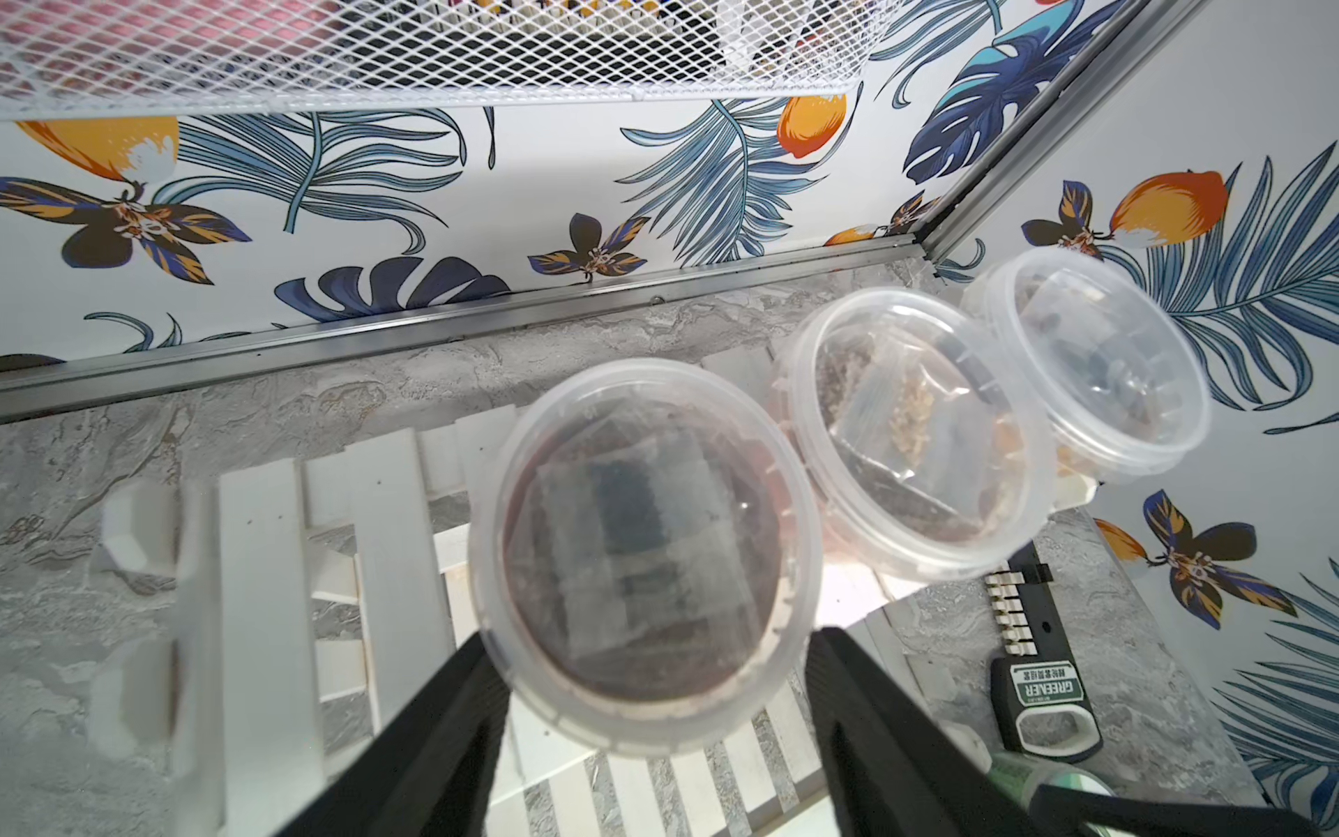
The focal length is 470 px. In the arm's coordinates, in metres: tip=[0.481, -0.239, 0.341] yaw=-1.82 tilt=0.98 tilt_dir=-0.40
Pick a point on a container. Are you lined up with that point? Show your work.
Container: at (913, 423)
Going straight down, the gripper lands at: (571, 660)
Gap right in the picture ≈ 0.062 m
Gap up in the picture ≈ 0.049 m
Picture right, in the arm's axes = (cos(yaw), sin(yaw)) = (cos(-1.82), sin(-1.82)) = (-0.247, -0.969)
Picture up, in the arm's axes = (-sin(yaw), cos(yaw)) = (0.969, -0.247)
Move = gap right * picture right + gap up * picture up = 0.062 * (-0.247, -0.969) + 0.049 * (0.969, -0.247) = (0.032, -0.072) m
Goal = tip + move = (0.481, -0.239) + (0.032, -0.072) = (0.513, -0.311) m
Distance to move = sqrt(0.032^2 + (-0.072)^2) = 0.079 m
Lined up (within 0.02 m)? 0.079 >= 0.02, so no
